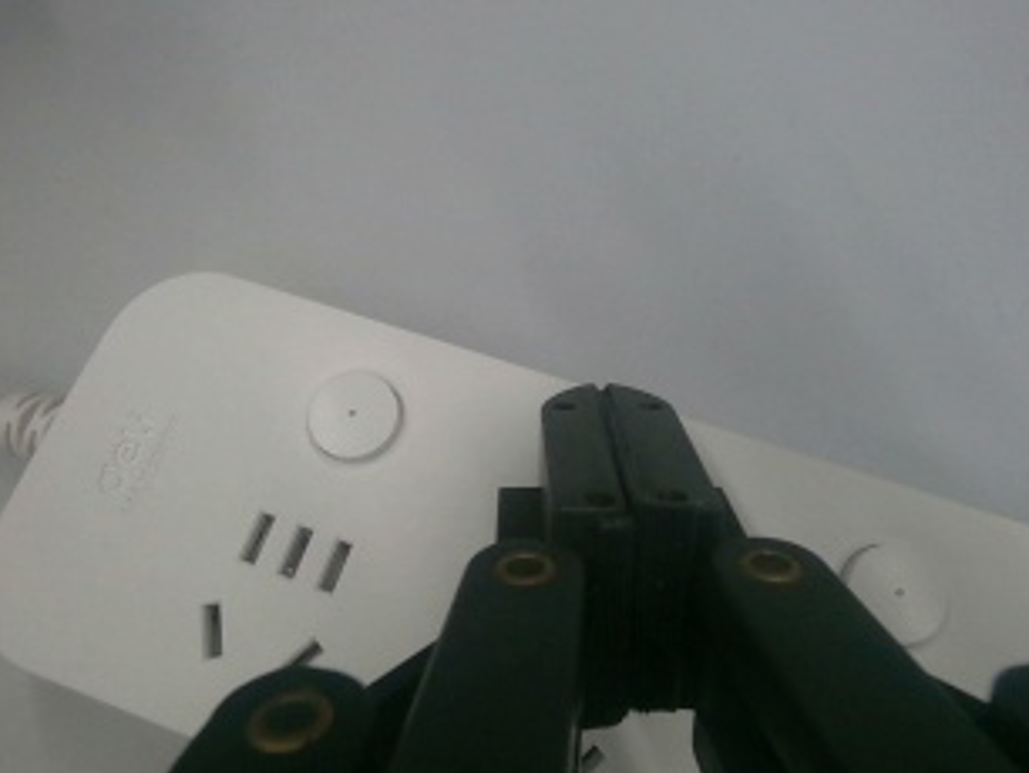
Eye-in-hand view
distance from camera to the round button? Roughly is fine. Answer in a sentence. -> It's roughly 0.12 meters from the lens.
